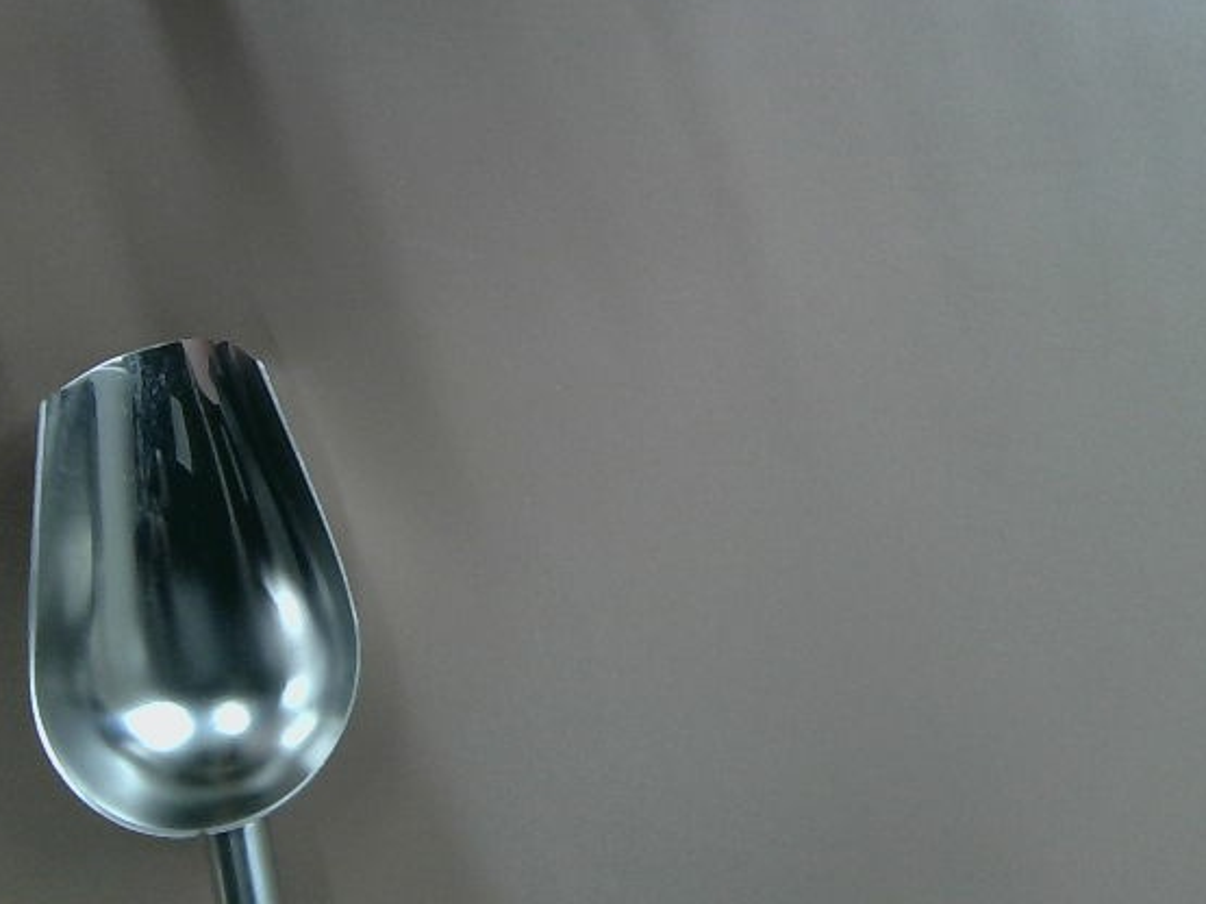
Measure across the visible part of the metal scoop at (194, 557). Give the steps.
Real span ≈ 14.9 cm
Opposite edges: (194, 340), (194, 835)
Span in the image = 835 − 340 = 495 px
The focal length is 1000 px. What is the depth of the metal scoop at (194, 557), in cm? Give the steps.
Distance = focal length × real span ÷ span in the image = 1000 × 14.9 ÷ 495 = 30.1 cm
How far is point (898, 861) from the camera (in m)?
0.354
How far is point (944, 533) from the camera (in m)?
0.351
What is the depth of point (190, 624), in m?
0.310
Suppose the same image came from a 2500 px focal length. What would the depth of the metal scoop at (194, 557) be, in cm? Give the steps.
Distance = focal length × real span ÷ span in the image = 2500 × 14.9 ÷ 495 = 75.3 cm
